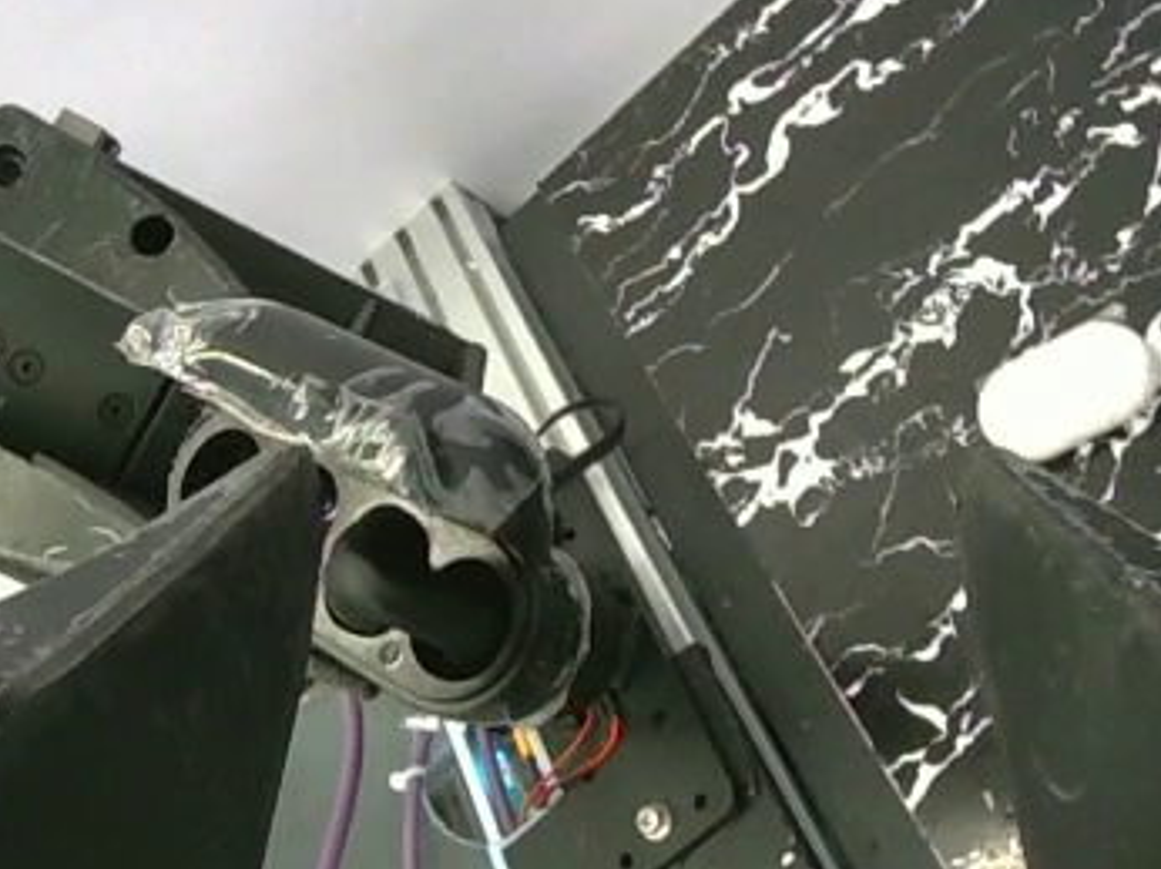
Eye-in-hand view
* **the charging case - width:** 38 mm.
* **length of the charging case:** 70 mm.
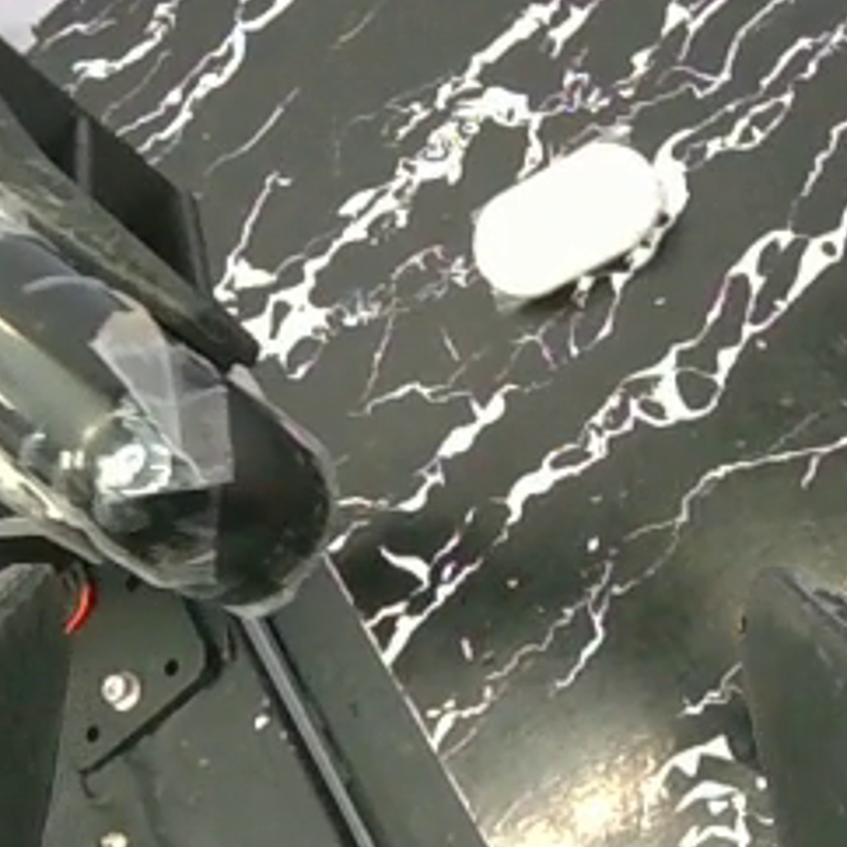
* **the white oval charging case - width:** 39 mm.
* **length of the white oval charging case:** 68 mm.
